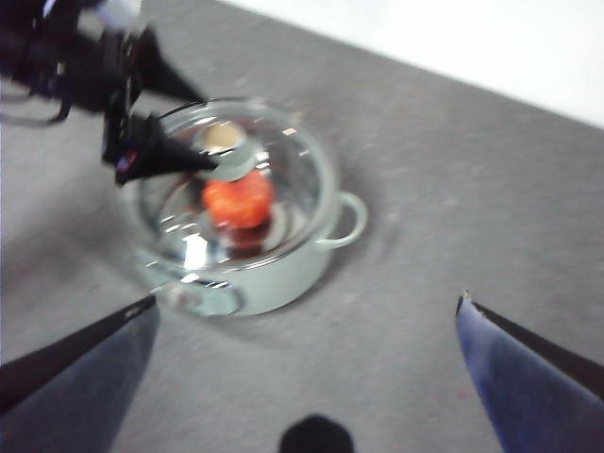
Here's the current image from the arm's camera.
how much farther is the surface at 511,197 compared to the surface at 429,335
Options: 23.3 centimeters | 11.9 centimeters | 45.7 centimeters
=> 11.9 centimeters
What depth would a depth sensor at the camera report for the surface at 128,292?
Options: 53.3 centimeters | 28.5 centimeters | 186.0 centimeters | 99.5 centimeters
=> 53.3 centimeters
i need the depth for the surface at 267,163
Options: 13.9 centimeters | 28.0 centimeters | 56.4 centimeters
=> 56.4 centimeters
